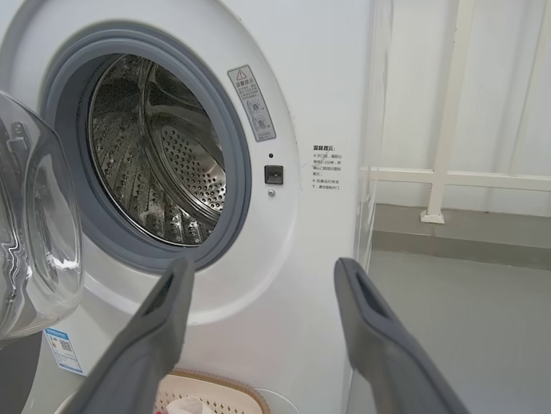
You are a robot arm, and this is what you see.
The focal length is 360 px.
[request] Now find how far the white railing at (455, 95) is from the washing machine at (311, 82).
1: 596.0 cm 2: 94.6 cm 3: 174.7 cm 4: 322.7 cm
[reply] 2
[request] For this image, determine the depth of the washing machine at (311, 82).
1: 35.7 cm 2: 64.3 cm
[reply] 1
[request] Q: distance between the surface at (319, 42) and the surface at (96, 272)?
1: 78.4 cm 2: 48.5 cm
[reply] 2
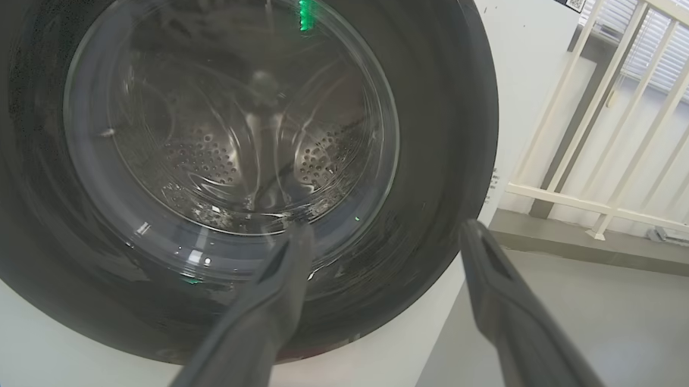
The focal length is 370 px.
[request] Now find how far the surface at (408, 96) is from the door at (431, 133).
1: 2.3 cm 2: 4.4 cm 3: 8.5 cm 4: 16.3 cm
[reply] 2
[request] For this image, determine the depth of the door at (431, 133).
1: 61.1 cm 2: 36.8 cm
[reply] 2
[request] Q: distance between the surface at (336, 95) and the surface at (633, 29)?
1: 209.5 cm 2: 144.0 cm 3: 99.0 cm
[reply] 2
